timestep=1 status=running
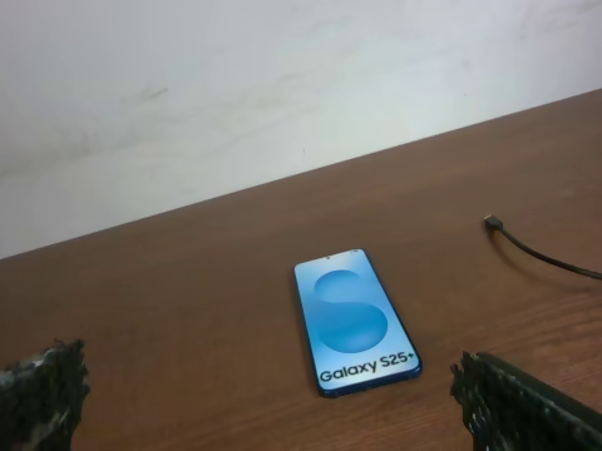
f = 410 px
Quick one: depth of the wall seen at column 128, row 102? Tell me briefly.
Estimated at 0.545m.
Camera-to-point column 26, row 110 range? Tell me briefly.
0.522m from the camera.
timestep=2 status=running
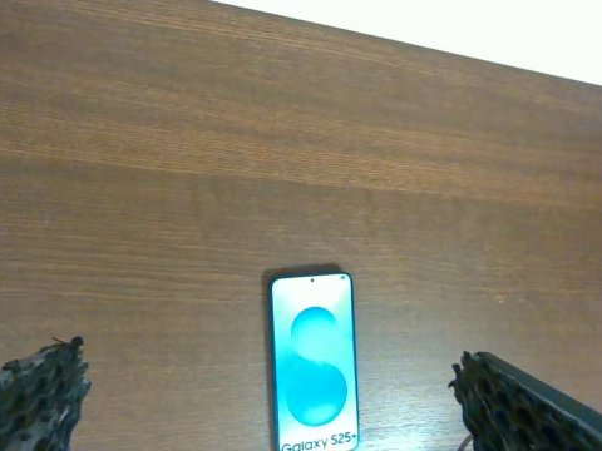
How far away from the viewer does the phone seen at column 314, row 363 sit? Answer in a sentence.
It's roughly 0.349m from the lens.
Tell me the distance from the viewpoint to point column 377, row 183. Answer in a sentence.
That's 0.389m.
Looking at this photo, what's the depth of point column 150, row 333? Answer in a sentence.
I'd say 0.314m.
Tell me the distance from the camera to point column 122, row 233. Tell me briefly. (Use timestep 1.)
Roughly 0.590m from the viewpoint.
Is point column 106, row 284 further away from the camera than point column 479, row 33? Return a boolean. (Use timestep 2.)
False
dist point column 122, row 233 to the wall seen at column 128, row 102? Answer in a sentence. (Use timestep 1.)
That's roughly 0.189m.
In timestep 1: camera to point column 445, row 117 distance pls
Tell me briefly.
Somewhere near 0.656m.
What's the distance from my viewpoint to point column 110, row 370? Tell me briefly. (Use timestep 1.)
About 0.350m from the camera.
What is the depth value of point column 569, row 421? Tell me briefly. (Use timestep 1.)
0.070m or so.
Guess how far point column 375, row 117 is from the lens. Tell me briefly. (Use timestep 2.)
0.392m, roughly.
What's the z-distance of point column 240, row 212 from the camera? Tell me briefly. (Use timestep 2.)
Around 0.343m.
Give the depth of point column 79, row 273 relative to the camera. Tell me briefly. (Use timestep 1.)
Roughly 0.511m.
